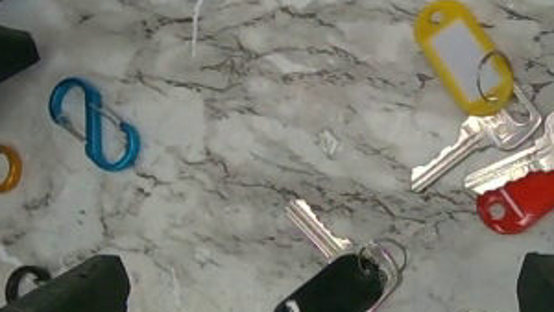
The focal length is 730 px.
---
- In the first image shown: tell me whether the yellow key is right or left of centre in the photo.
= right
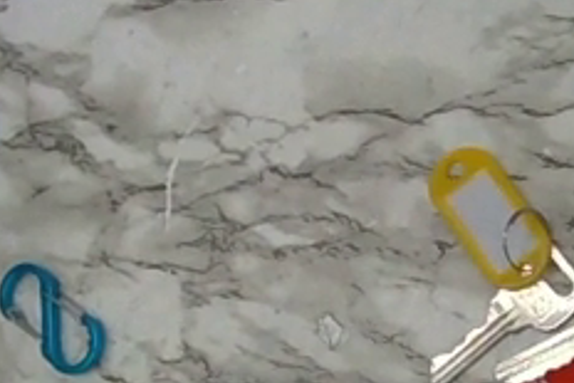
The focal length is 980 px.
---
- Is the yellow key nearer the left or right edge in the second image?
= right
